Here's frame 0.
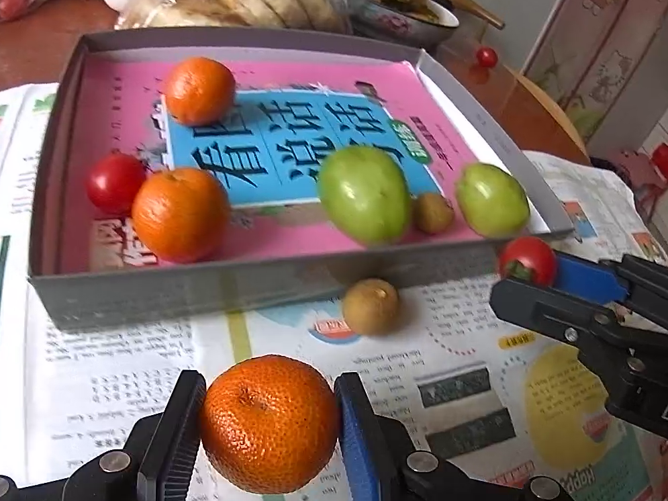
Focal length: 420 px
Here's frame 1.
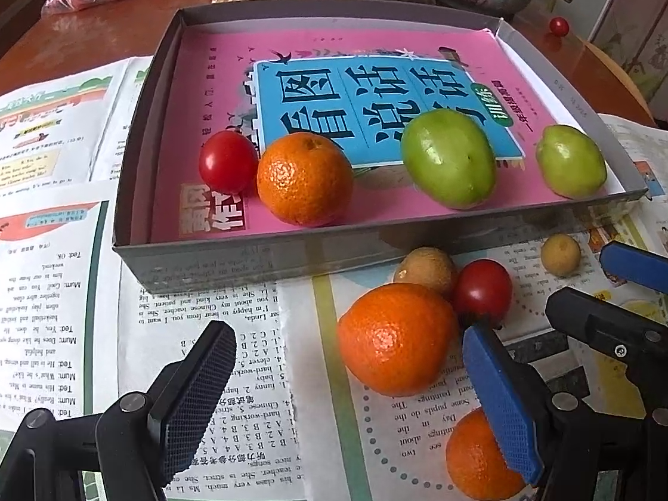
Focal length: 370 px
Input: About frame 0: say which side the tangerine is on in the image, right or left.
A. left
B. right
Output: A.
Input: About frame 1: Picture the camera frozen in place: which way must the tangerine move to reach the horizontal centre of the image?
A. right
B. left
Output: B.
